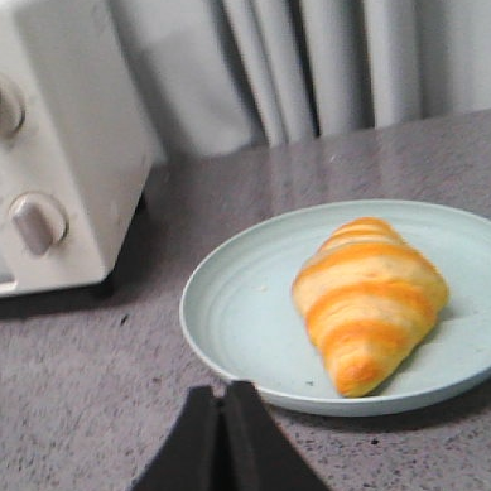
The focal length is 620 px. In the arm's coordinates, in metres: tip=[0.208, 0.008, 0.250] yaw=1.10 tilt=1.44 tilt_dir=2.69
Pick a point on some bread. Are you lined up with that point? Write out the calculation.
Bread: at (370, 297)
Spot straight below the gripper: below the image
Error right in the image ≈ 0.056 m
Error up in the image ≈ 0.179 m
Image right, in the arm's axes = (cos(yaw), sin(yaw)) = (cos(1.10), sin(1.10)) = (0.454, 0.891)
Image up, in the arm's axes = (-sin(yaw), cos(yaw)) = (-0.891, 0.454)
Move = error right × image right + error up × image up = 0.056 × (0.454, 0.891) + 0.179 × (-0.891, 0.454) = (-0.134, 0.131) m
Goal = tip + move = (0.208, 0.008) + (-0.134, 0.131) = (0.074, 0.139) m
Distance to move = √((-0.134)² + 0.131²) = 0.187 m
Lined up (within 0.02 m)? 0.187 ≥ 0.02, so no
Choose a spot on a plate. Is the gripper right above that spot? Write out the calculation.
Plate: at (241, 322)
Spot straight below the gripper: below the image
Error right in the image ≈ -0.016 m
Error up in the image ≈ 0.228 m
Image right, in the arm's axes = (cos(yaw), sin(yaw)) = (cos(1.10), sin(1.10)) = (0.454, 0.891)
Image up, in the arm's axes = (-sin(yaw), cos(yaw)) = (-0.891, 0.454)
Move = error right × image right + error up × image up = -0.016 × (0.454, 0.891) + 0.228 × (-0.891, 0.454) = (-0.210, 0.089) m
Goal = tip + move = (0.208, 0.008) + (-0.210, 0.089) = (-0.002, 0.097) m
Distance to move = √((-0.210)² + 0.089²) = 0.228 m
Lined up (within 0.02 m)? 0.228 ≥ 0.02, so no
